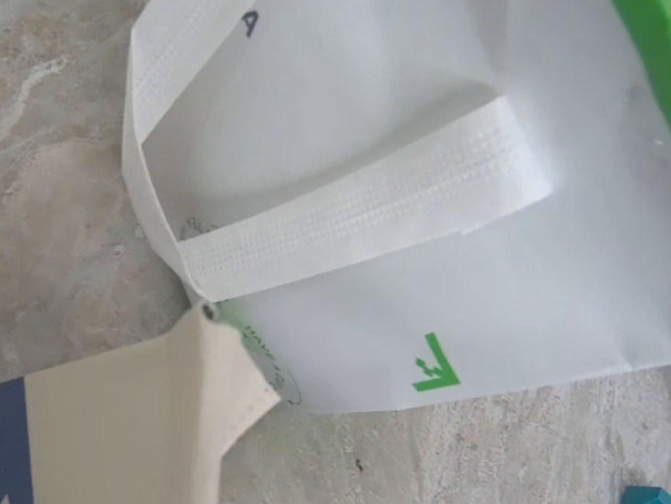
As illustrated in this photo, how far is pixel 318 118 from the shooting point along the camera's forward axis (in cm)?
20.3

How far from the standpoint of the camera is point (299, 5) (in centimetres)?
19.1

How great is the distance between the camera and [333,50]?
192 mm

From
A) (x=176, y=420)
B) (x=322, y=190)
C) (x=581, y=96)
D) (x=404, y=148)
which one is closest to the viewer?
(x=176, y=420)

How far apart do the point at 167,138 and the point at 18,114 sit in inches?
5.82

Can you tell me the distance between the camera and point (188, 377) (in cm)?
7.8

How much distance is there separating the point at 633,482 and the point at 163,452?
0.528 m

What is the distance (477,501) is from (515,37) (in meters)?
0.351

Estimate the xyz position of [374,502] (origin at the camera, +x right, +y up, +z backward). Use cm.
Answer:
(2.4, -15.1, -39.3)

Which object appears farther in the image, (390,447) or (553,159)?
(390,447)

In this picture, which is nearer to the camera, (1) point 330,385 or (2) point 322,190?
(2) point 322,190

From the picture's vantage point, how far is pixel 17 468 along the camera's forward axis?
0.118 meters

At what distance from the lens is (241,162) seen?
227 millimetres

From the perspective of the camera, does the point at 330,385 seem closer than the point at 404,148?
No

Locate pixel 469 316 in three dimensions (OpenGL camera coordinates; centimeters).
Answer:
(3.7, -2.0, -19.6)

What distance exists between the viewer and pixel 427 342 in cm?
21.0

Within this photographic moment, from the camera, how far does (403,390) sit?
228 millimetres

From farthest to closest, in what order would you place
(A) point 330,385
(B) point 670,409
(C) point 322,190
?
(B) point 670,409 > (A) point 330,385 > (C) point 322,190

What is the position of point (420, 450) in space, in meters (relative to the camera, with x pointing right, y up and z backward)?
(0.054, -0.126, -0.423)

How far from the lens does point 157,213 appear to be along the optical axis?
229 millimetres

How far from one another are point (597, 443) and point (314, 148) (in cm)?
40.1

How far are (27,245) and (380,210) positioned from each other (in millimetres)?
210

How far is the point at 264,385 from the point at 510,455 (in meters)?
0.418
